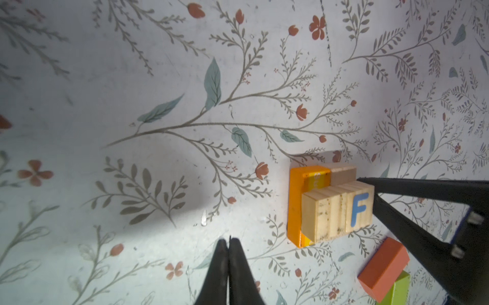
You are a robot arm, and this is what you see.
Would the orange block @ (377, 277) appear on the right or left if this photo were shown unmirrored? Format: JSON
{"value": "right"}
Which side should I shove the plain natural wood block @ (343, 170) from, right or left, so it slides out of the frame across the more distant side edge? Format: JSON
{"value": "right"}
